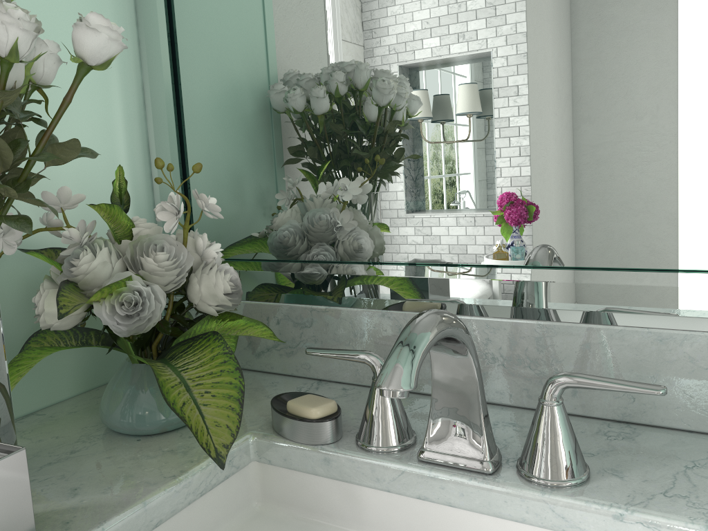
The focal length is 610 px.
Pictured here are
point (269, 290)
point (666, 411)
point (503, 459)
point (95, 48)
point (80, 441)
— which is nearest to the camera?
point (95, 48)

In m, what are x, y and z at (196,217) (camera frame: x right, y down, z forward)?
(-0.31, -0.04, 1.19)

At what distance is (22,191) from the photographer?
0.72 metres

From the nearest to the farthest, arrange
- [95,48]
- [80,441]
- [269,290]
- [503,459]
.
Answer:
[95,48] < [503,459] < [80,441] < [269,290]

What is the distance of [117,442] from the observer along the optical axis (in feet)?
2.85

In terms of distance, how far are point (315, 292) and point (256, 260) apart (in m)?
0.15

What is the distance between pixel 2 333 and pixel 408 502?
0.54 m

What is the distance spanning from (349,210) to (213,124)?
1.07ft

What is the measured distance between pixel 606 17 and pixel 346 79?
1.29 feet

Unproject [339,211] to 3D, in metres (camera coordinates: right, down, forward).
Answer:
(-0.02, -0.05, 1.03)

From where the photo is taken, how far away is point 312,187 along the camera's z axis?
1.05m

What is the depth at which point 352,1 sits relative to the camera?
38.2 inches

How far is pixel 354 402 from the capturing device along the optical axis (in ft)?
3.17

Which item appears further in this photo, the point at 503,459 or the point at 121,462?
the point at 121,462

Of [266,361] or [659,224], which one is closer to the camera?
[659,224]

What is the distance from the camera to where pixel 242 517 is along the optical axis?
85cm

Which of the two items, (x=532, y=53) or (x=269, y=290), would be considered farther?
(x=269, y=290)

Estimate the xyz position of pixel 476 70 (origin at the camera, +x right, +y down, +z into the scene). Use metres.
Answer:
(0.18, -0.25, 0.89)

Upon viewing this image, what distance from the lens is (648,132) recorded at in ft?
2.58

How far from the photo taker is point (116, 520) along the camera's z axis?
0.67 m

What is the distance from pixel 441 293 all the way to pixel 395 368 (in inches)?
14.3

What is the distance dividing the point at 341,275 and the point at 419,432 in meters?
0.30

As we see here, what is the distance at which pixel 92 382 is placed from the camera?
111 centimetres
